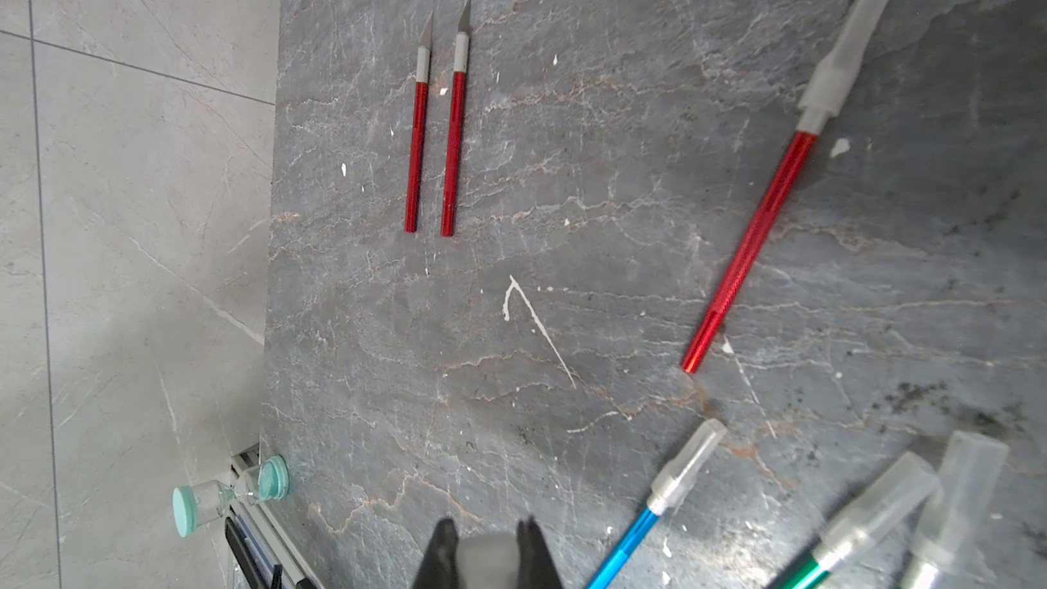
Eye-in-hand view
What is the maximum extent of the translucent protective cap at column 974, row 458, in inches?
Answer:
1.6 inches.
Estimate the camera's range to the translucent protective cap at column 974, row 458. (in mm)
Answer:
128 millimetres.
